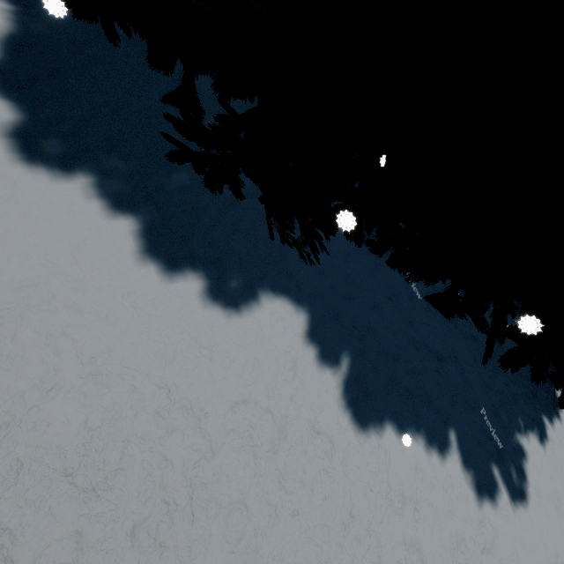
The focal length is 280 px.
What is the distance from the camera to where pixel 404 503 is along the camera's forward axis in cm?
310

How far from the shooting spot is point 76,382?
2.05m

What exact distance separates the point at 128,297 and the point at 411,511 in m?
3.71

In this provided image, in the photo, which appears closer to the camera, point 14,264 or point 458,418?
point 14,264

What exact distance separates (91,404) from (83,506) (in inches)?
24.5

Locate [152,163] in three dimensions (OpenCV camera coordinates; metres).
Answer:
(-1.37, -1.26, 2.99)

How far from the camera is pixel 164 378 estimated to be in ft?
7.69

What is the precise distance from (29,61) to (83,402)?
3.21m

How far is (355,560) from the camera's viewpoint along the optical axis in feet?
8.58

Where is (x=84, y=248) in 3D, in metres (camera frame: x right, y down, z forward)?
(-1.67, -0.29, 2.38)

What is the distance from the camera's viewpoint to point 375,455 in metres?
3.13

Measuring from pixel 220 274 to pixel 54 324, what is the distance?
4.61 ft

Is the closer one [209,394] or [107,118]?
[209,394]

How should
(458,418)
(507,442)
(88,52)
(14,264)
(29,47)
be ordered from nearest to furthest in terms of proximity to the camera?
(14,264)
(29,47)
(88,52)
(458,418)
(507,442)

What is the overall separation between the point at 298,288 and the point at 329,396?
4.12 ft

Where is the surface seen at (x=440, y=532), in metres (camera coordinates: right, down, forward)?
(1.80, 2.86, 3.22)

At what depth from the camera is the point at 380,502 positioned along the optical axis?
295cm

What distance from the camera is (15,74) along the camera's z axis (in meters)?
2.58

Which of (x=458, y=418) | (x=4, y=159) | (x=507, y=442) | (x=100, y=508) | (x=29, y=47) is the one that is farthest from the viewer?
(x=507, y=442)

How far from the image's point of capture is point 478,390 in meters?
4.57

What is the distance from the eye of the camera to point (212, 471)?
2291 mm

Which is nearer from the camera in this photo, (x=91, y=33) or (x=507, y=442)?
(x=91, y=33)

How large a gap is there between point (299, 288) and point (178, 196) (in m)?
1.69
